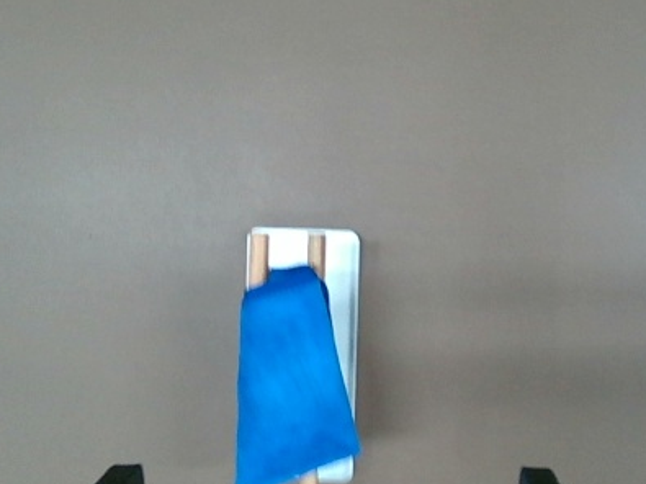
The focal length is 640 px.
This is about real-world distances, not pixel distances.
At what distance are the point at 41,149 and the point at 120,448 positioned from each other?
0.30 metres

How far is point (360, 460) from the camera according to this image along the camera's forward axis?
61.0cm

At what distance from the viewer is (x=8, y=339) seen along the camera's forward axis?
0.65 meters

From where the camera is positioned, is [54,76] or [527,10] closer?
[527,10]

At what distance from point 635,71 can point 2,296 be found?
2.143ft

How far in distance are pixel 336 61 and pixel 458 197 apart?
0.18m

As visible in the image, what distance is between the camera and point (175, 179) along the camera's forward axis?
63.0 cm

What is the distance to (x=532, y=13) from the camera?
598 millimetres

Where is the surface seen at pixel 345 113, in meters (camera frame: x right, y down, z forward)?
(0.023, -0.123, 0.614)

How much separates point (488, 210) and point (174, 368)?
1.123 feet

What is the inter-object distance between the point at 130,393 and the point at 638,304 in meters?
0.50

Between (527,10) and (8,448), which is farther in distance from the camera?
(8,448)

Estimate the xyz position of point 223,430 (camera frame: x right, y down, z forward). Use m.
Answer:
(-0.097, 0.186, 0.624)

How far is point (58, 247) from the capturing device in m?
0.64

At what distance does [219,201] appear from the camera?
62.6cm

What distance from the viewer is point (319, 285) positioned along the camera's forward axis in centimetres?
47.4

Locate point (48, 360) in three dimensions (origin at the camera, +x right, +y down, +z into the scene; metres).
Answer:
(-0.270, 0.118, 0.641)

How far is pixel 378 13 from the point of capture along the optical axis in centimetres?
61.2

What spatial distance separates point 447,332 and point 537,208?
147mm

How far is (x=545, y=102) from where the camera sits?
0.60 metres
